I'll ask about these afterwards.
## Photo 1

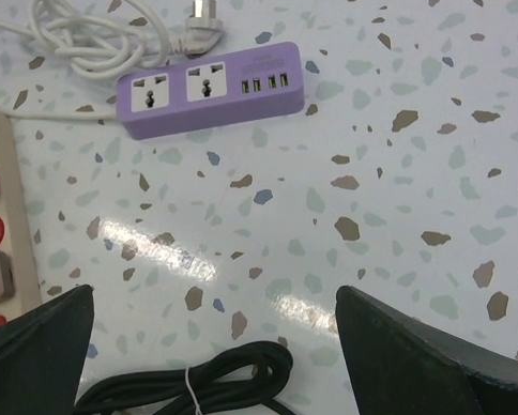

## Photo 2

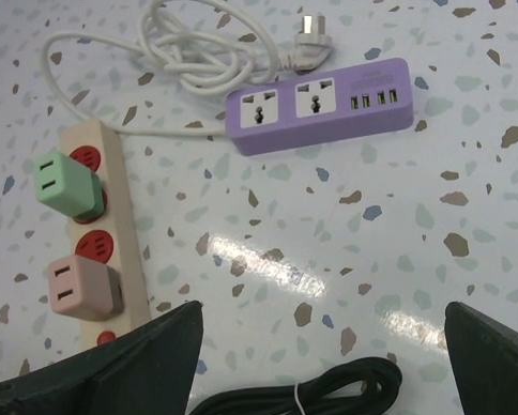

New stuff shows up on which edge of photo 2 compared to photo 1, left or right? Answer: left
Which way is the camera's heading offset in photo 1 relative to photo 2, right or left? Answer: right
